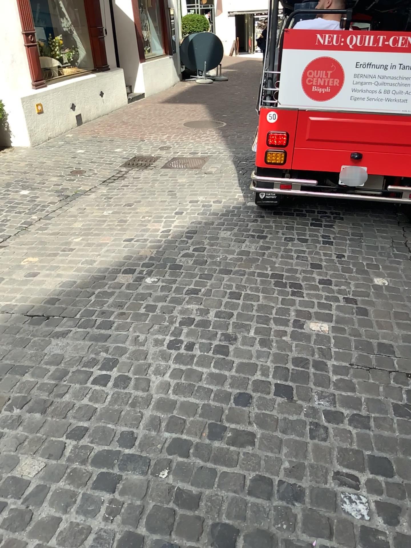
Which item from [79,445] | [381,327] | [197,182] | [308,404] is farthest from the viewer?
[197,182]

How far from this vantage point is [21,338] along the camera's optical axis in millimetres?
2451

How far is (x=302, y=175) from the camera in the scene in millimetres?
3486

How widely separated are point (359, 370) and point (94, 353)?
1.30 metres

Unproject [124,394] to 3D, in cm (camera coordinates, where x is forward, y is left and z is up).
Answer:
(203, 36, -56)

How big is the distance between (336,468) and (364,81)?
8.34ft

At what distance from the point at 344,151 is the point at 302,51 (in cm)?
76

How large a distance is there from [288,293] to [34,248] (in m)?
2.02

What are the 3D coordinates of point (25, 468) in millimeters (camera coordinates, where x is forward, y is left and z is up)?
(1690, 664, -745)

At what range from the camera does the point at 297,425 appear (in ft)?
6.08

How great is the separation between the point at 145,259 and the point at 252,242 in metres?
0.81

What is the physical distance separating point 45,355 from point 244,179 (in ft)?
9.38

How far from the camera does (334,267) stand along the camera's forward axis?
3.07 m

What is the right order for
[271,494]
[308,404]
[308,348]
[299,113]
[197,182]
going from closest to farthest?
[271,494] < [308,404] < [308,348] < [299,113] < [197,182]

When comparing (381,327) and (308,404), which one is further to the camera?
(381,327)

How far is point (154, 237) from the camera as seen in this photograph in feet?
11.6

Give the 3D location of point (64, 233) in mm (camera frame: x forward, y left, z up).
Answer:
(3773, 1163, 287)

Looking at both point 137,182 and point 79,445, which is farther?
point 137,182

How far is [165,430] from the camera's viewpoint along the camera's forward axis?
1838 mm

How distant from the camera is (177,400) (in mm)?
1987

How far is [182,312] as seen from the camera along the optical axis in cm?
259

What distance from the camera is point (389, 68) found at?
305cm

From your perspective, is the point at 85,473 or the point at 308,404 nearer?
the point at 85,473
